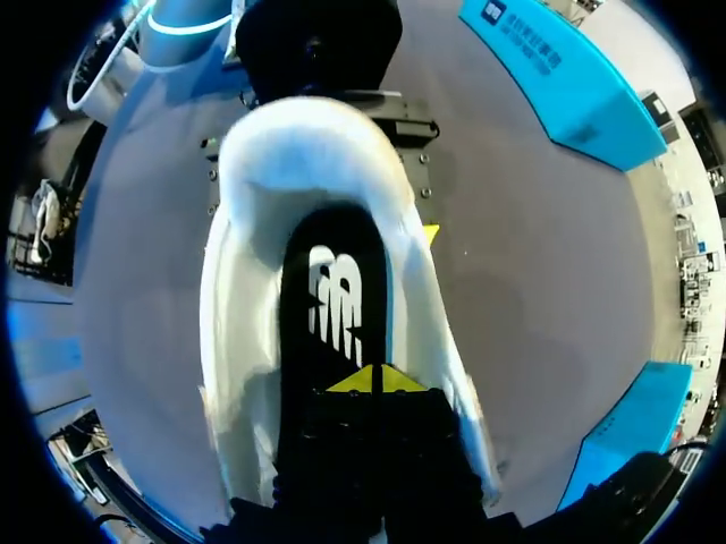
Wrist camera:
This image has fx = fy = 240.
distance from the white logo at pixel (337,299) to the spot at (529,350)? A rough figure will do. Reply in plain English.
Approximately 17 cm.
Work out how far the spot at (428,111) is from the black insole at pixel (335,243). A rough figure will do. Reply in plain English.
That's roughly 9 cm.
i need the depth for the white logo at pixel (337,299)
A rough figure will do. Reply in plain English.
It's 12 cm away.
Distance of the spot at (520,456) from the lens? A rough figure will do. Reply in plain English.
Somewhere near 16 cm.
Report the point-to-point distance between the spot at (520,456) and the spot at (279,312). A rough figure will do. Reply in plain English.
Just about 26 cm.
